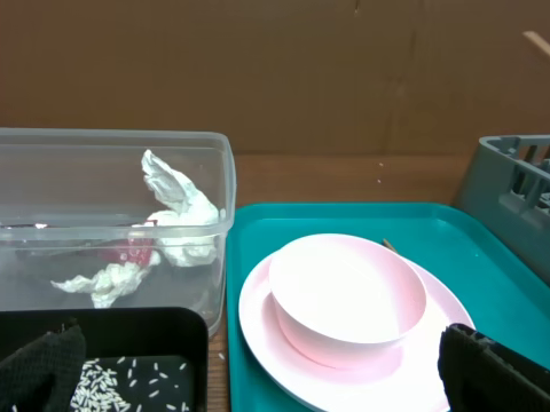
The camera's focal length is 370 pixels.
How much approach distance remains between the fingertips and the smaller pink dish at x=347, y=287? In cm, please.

18.7

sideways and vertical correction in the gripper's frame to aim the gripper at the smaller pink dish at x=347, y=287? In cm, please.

7.3 to the right, 13.2 down

